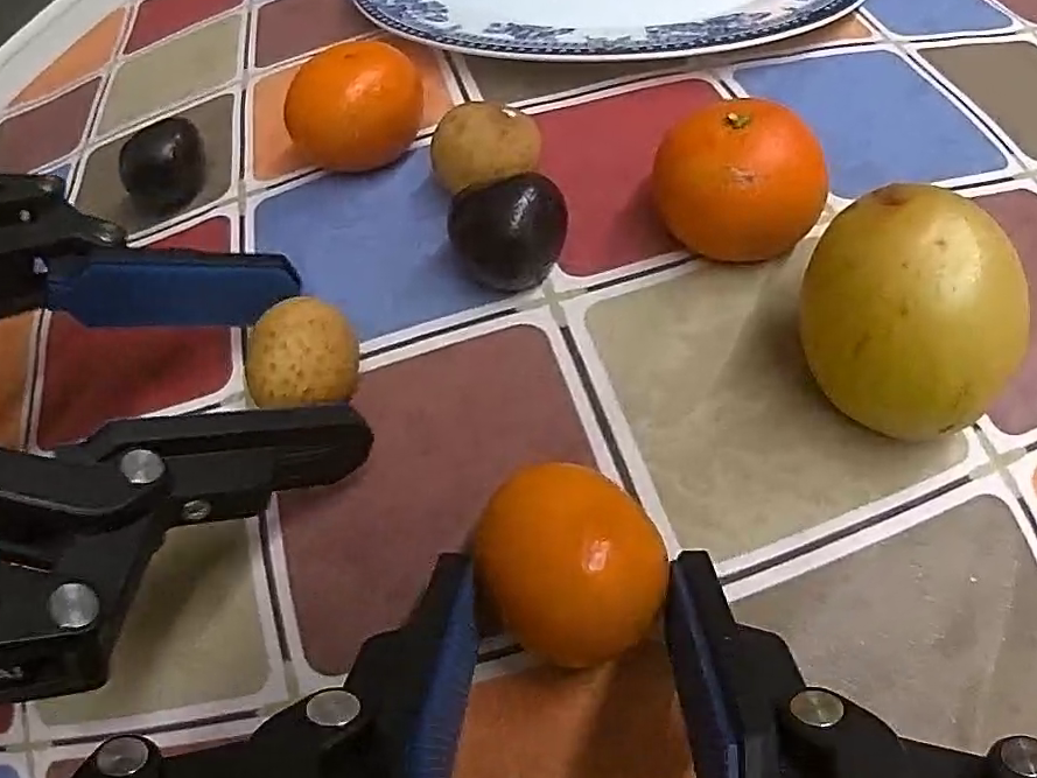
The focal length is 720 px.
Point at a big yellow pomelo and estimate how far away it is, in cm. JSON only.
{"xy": [915, 313], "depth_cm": 11.3}
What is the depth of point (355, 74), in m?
0.177
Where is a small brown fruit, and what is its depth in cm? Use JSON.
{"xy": [302, 350], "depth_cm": 14.0}
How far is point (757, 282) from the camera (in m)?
0.166
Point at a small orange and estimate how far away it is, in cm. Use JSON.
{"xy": [570, 563], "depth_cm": 10.6}
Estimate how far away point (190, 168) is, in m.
0.195
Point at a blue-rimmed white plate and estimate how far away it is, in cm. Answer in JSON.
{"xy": [562, 9], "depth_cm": 23.5}
